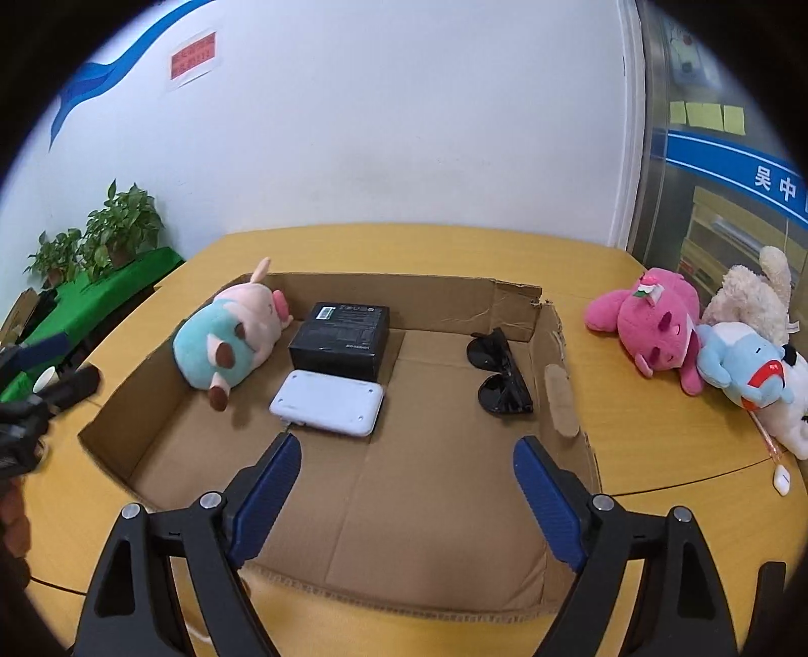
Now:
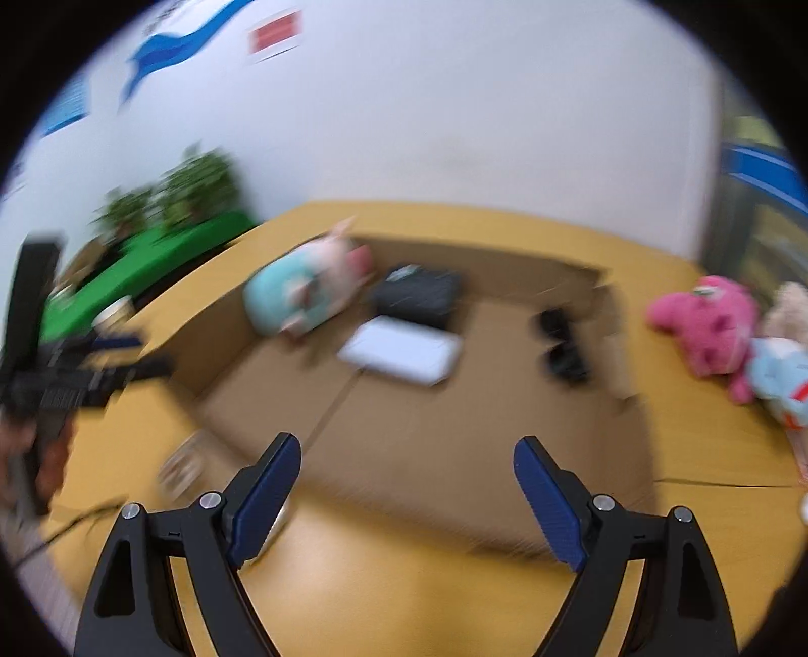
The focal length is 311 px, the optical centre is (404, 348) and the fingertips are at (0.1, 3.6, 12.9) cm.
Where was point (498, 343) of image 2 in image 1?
[432, 379]
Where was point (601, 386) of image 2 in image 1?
[544, 413]
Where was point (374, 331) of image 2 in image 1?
[302, 380]
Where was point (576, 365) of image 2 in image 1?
[517, 394]
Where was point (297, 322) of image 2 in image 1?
[223, 378]
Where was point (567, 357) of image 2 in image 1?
[507, 386]
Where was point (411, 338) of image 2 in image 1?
[341, 384]
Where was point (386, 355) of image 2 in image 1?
[315, 406]
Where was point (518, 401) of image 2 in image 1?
[460, 443]
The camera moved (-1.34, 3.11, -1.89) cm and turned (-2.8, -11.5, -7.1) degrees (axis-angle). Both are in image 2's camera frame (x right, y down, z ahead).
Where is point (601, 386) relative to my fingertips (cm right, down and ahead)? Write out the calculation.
Match in image 1: (544, 413)
Lens distortion: large, but it has little effect on this depth
Corrected for the turn = (544, 413) rotated by (2.8, 11.5, 7.1) degrees = (616, 427)
Disparity in y = 427 − 386 = 41 px
Pixels from centre = 427 − 348 = 79 px
Depth = (focal length × move down − pixels from centre × move ahead) / disparity = (311 × 3.11 − 79 × (-1.89)) / 41 = (967.21 − (-149.31)) / 41 = 1116.52 / 41 = 27.2 cm
Right of the camera ≈ 20.2 cm
Down from the camera ≈ 3.9 cm
From the fingertips = (right, down, depth) − fingertips = (20.2, 3.9, 27.2) − (0.1, 3.6, 12.9) = (20.1, 0.3, 14.3) cm
Between the fingers? no
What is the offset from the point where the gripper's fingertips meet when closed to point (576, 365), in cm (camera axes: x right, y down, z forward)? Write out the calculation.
Match in image 1: (517, 394)
Lens distortion: large, but it has little effect on this depth
Corrected for the turn = (517, 394) rotated by (2.8, 11.5, 7.1) degrees = (586, 401)
Disparity in y = 401 − 365 = 36 px
Pixels from centre = 401 − 348 = 53 px
Depth = (focal length × move down − pixels from centre × move ahead) / disparity = (311 × 3.11 − 53 × (-1.89)) / 36 = (967.21 − (-100.17)) / 36 = 1067.38 / 36 = 29.6 cm
Right of the camera ≈ 18.3 cm
Down from the camera ≈ 1.8 cm
From the fingertips = (right, down, depth) − fingertips = (18.3, 1.8, 29.6) − (0.1, 3.6, 12.9) = (18.2, -1.8, 16.7) cm
Between the fingers? no
